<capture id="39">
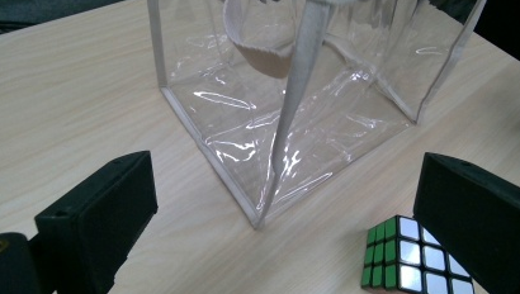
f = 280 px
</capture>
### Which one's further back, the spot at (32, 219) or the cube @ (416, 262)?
The spot at (32, 219).

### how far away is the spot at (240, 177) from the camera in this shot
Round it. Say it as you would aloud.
Twenty-eight centimetres.

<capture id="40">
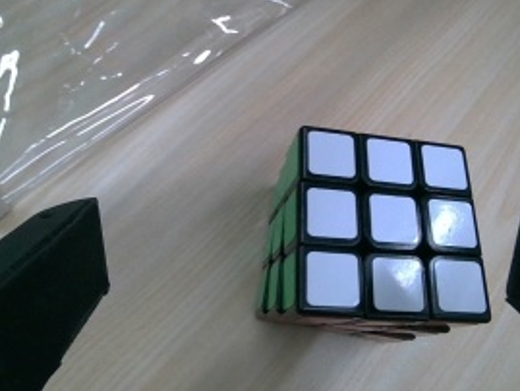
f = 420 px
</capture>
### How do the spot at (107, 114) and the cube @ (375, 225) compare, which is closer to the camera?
The cube @ (375, 225).

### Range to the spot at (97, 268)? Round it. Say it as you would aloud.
Nine centimetres.

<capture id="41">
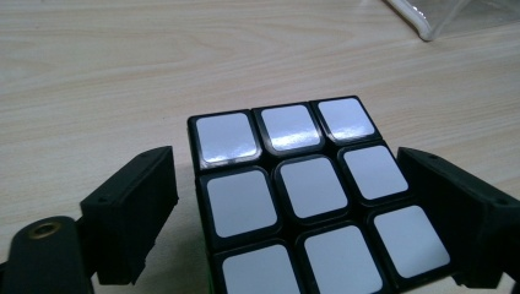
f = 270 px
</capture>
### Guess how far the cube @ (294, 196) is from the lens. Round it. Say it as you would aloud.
Six centimetres.

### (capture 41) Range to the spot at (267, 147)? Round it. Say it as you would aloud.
Seven centimetres.

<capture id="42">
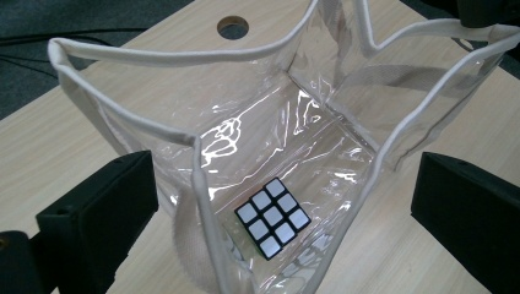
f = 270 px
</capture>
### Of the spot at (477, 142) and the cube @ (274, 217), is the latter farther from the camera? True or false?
False.

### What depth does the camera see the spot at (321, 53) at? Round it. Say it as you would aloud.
Forty centimetres.

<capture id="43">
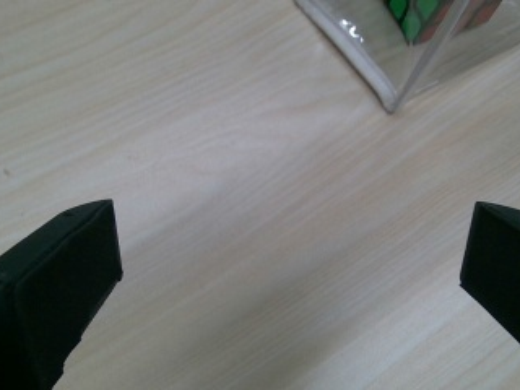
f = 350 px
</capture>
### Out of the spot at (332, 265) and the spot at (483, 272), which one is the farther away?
The spot at (332, 265).

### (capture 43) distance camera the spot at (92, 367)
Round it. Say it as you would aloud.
Seventeen centimetres.

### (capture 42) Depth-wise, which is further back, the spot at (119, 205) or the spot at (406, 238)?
The spot at (406, 238).

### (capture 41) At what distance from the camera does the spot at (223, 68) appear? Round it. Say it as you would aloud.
Seventeen centimetres.

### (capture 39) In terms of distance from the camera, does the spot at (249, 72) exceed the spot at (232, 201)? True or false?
True.

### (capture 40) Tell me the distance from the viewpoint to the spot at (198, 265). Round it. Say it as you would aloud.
Seventeen centimetres.

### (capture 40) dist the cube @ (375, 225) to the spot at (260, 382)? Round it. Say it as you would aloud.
Eight centimetres.

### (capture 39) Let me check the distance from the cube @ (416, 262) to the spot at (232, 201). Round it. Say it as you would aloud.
Sixteen centimetres.

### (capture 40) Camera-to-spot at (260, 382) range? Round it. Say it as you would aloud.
Fifteen centimetres.

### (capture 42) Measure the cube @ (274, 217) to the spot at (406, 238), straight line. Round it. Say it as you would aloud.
Seventeen centimetres.

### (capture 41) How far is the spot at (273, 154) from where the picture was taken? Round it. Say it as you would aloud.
Seven centimetres.

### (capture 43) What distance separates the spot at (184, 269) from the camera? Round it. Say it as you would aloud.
Eighteen centimetres.

